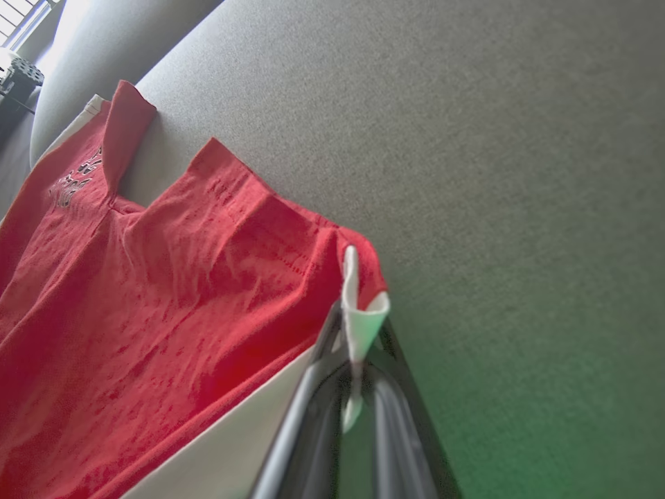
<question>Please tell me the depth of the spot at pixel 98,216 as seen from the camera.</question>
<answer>19.9 cm</answer>
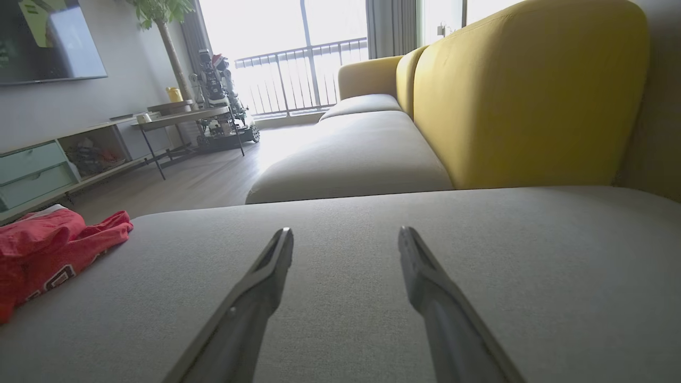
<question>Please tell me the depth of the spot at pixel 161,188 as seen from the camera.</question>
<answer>188.6 cm</answer>
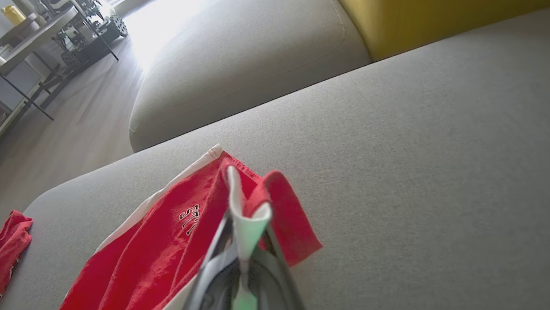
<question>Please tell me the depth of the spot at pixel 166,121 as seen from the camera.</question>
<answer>61.0 cm</answer>
